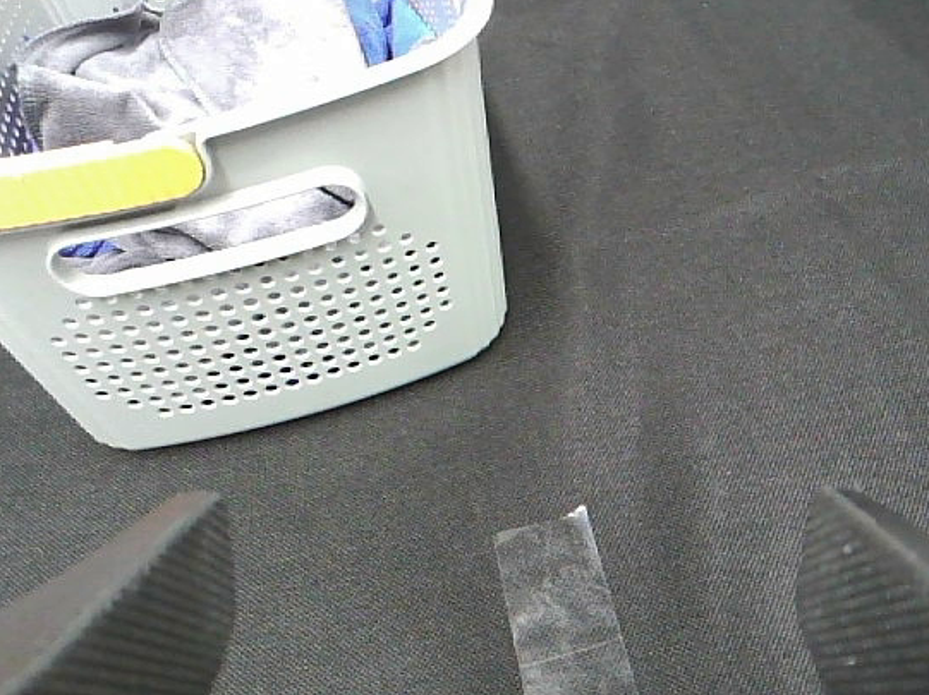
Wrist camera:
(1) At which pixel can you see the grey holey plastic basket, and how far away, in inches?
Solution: (315, 349), 15.8 inches
